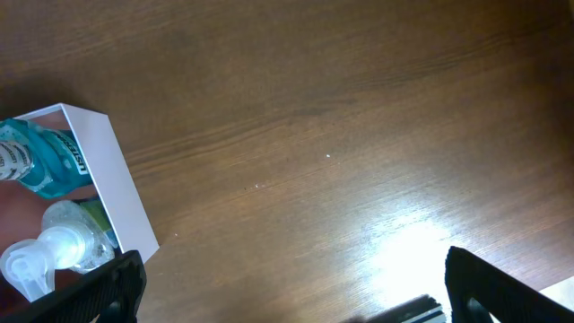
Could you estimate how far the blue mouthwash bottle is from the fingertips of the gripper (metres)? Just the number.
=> 0.260
